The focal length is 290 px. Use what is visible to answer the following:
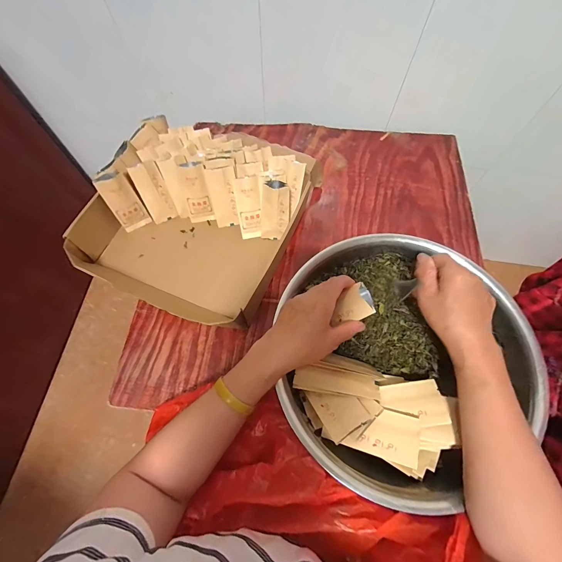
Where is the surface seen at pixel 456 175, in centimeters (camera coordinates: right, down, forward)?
(36.5, -22.0, 60.5)

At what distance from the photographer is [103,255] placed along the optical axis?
529 mm

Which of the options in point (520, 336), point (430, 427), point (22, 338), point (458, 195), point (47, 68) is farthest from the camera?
point (22, 338)

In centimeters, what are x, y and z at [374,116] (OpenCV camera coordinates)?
(21.6, -37.9, 67.0)

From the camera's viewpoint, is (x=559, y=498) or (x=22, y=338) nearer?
(x=559, y=498)

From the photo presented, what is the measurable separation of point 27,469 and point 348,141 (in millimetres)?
1229

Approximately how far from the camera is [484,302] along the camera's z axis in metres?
0.323

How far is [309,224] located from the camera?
0.569 m

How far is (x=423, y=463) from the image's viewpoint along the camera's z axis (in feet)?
1.125

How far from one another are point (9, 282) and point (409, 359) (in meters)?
1.085

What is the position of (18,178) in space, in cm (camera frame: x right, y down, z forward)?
(-67.3, -26.3, 74.6)

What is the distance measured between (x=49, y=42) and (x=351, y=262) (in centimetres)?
97.9

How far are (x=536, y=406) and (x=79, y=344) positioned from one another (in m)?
1.157

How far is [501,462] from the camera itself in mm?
269

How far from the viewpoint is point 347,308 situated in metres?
0.372

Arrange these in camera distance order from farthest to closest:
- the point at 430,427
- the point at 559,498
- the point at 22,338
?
1. the point at 22,338
2. the point at 430,427
3. the point at 559,498

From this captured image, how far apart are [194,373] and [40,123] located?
813mm

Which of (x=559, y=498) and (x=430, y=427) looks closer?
(x=559, y=498)

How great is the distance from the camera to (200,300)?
504mm

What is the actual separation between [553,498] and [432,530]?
0.120 meters

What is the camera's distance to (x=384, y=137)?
0.659m

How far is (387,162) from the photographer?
24.69 inches

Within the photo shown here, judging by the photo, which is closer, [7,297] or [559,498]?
[559,498]
